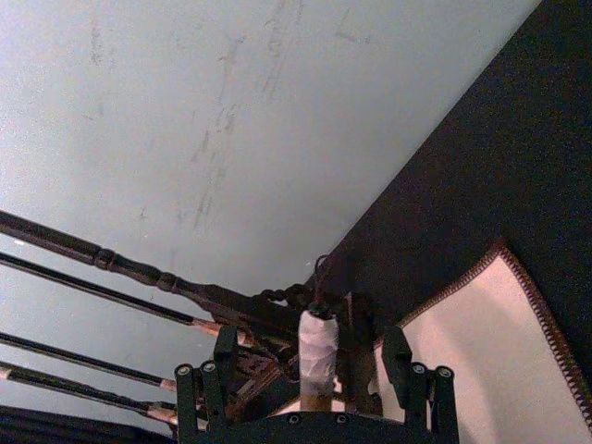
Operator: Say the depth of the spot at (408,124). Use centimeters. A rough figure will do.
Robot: About 32 cm.
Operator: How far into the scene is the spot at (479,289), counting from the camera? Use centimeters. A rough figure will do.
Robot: That's 20 cm.
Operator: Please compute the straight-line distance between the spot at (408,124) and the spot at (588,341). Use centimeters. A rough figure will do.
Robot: roughly 22 cm
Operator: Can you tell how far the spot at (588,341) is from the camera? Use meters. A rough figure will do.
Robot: Estimated at 0.15 m.
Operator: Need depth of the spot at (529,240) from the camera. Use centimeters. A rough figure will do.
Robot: The camera is 19 cm from the spot at (529,240).
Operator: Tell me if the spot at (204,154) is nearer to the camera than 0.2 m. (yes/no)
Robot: No
